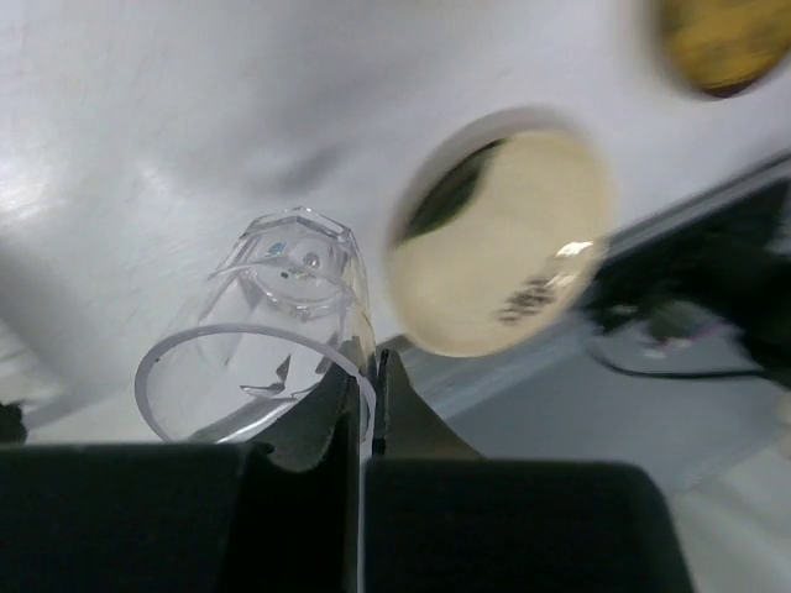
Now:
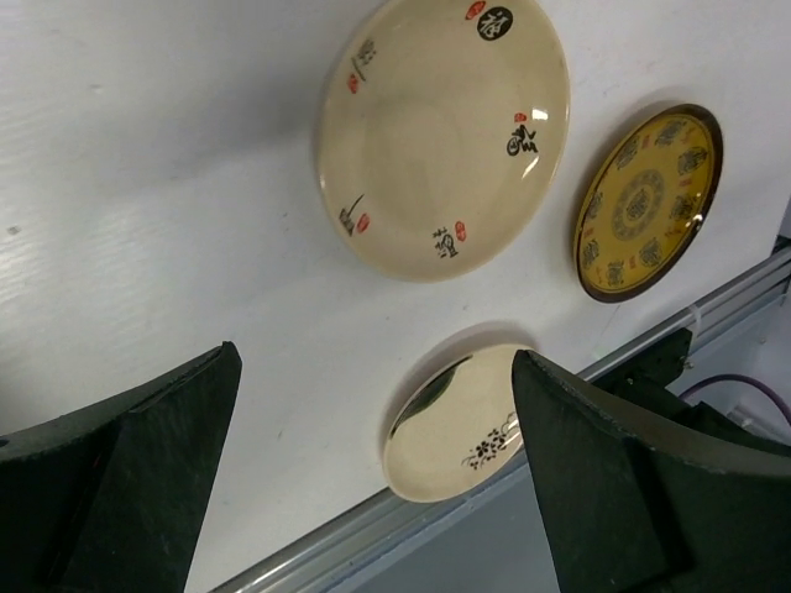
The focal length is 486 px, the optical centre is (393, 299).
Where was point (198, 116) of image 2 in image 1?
out of view
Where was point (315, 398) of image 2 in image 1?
[299, 176]
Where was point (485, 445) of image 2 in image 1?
[522, 297]
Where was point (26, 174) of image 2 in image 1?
out of view
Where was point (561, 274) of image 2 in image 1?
[640, 49]
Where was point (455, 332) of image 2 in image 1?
[491, 112]
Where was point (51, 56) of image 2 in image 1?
out of view
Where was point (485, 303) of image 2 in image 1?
[533, 71]
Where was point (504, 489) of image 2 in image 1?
[545, 366]
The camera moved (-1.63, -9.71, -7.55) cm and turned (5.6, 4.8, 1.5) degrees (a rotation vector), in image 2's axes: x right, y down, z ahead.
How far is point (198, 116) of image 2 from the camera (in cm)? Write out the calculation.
Match in image 1: out of view, so can't triangulate
Depth by eye ≈ 20.0 cm
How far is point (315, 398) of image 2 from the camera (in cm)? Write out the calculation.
Match in image 1: (299, 176)
Lens distortion: small
With the camera's turn undone = (299, 176) rotated by (-5.6, -4.8, -1.5) degrees = (256, 227)
Disparity in y = 227 − 398 = -171 px
Pixels from centre = 227 − 299 = -72 px
Depth = (focal length × move down − pixels from centre × move ahead) / disparity = (486 × (-9.71) − (-72) × (-7.55)) / (-171) = (-4719.06 − 543.6) / (-171) = -5262.66 / (-171) = 30.8 cm
